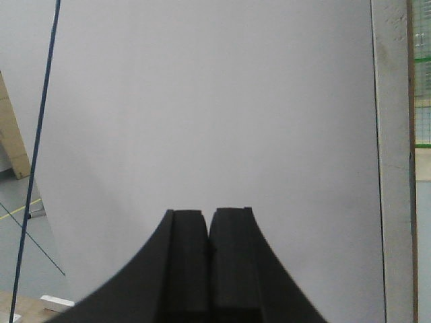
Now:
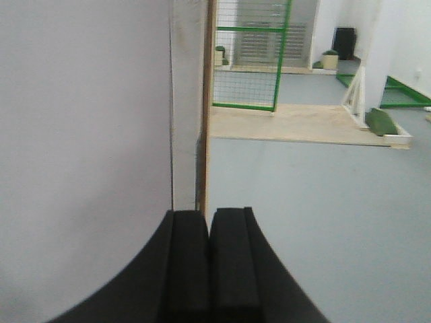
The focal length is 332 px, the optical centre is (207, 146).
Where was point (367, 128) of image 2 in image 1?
out of view
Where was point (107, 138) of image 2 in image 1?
[310, 162]
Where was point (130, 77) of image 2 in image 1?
[332, 101]
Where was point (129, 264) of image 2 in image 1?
on the gripper
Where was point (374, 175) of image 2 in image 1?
out of view
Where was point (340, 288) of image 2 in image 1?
out of view
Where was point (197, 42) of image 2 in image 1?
[402, 56]
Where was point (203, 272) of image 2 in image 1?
on the gripper
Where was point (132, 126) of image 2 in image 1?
[334, 148]
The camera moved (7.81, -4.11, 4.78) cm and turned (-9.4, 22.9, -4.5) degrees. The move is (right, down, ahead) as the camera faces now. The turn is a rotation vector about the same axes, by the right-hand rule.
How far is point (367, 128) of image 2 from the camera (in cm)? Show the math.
Match in image 1: out of view, so can't triangulate
Depth ≈ 315.1 cm
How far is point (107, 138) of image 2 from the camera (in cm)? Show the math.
Match in image 1: (310, 162)
Lens distortion: small
Without the rotation = (310, 162) rotated by (9.4, -22.9, 4.5) degrees = (175, 110)
Parallax in x = 175 - 107 = 68 px
Pixels from centre = 175 - 207 = -32 px
Depth = (focal length * move right - pixels from centre * move ahead) / parallax = (332 * 7.81 - (-32) * 4.78) / 68 = (2592.92 - (-152.96)) / 68 = 2745.88 / 68 = 40.4 cm
